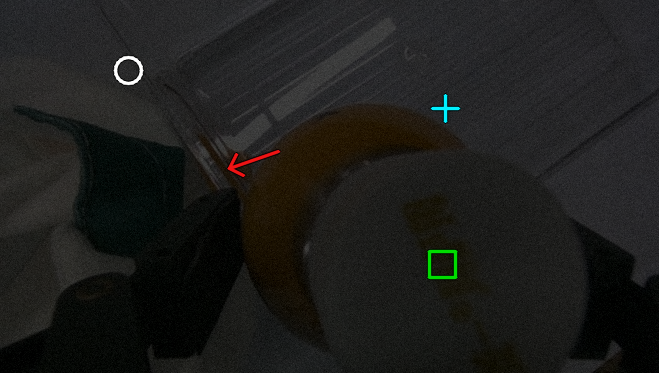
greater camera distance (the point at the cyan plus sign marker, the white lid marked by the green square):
the point at the cyan plus sign marker
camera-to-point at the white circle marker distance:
19.1 centimeters
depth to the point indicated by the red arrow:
19.3 centimeters
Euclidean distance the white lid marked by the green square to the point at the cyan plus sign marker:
17.7 centimeters
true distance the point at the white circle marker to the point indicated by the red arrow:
8.0 centimeters
